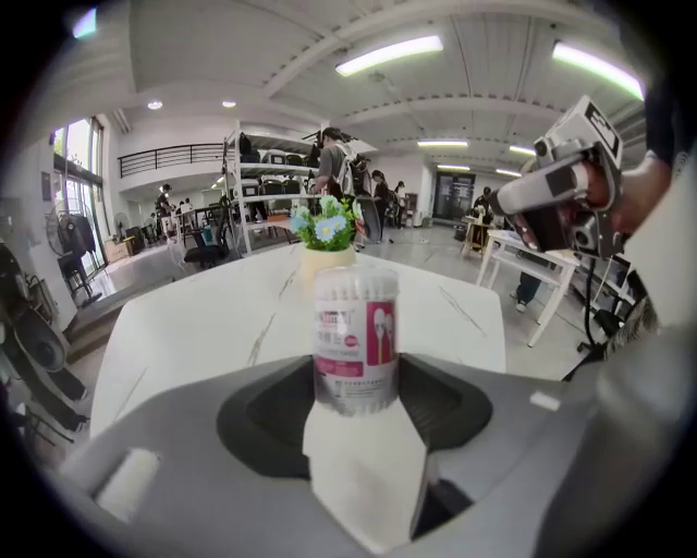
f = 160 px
> hey which is further back, pixel (282,208) or pixel (261,185)
Reply in plain English.
Of pixel (282,208) and pixel (261,185), the one farther from the camera is pixel (282,208).
> Find the difference in distance from the camera, pixel (400,247) versus pixel (448,259). Reply in plain English.
Subtracting the depth of pixel (448,259) from that of pixel (400,247) gives 0.54 m.
> Report the point-to-point distance between pixel (298,174) and pixel (400,247). Reply in plain English.
Measured in 3D, the distance from pixel (298,174) to pixel (400,247) is 2.42 m.
